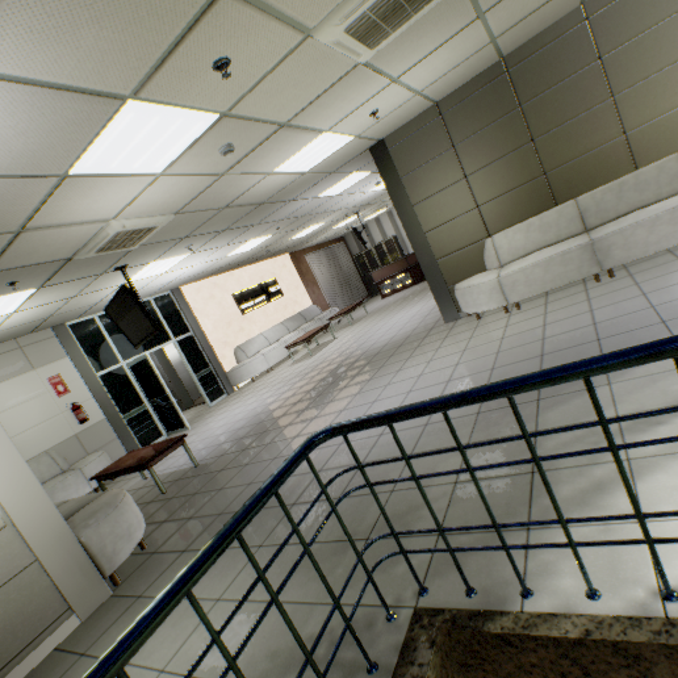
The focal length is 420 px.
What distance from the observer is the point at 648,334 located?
3646 mm

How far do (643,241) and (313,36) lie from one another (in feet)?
15.1

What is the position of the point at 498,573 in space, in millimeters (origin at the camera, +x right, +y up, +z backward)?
(759, -1123, -1965)

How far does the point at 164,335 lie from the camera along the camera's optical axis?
1087 centimetres

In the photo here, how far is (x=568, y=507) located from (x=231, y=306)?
472 inches

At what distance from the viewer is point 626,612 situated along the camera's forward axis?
1.55 meters

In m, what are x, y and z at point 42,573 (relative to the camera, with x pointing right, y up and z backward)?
(-2.38, -1.89, -3.23)

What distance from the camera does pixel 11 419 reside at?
24.8 ft

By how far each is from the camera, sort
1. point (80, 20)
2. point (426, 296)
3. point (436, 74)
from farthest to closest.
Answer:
point (426, 296) → point (436, 74) → point (80, 20)

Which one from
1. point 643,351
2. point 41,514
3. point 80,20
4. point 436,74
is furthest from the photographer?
point 436,74

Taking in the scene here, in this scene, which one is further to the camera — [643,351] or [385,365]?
[385,365]

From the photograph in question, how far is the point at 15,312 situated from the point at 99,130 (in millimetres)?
4774

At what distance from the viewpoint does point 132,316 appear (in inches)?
263

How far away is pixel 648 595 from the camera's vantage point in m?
1.57

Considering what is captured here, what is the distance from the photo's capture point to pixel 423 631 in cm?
184

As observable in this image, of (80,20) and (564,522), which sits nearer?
(564,522)

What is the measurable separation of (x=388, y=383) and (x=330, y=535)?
3.09 metres

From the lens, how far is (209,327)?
1209 centimetres

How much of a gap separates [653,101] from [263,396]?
314 inches

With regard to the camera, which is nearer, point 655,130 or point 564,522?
point 564,522

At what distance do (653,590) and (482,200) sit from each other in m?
6.18

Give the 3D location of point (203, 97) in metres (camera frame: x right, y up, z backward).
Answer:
(-1.07, 1.88, -3.37)

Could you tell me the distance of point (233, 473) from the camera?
5135 millimetres
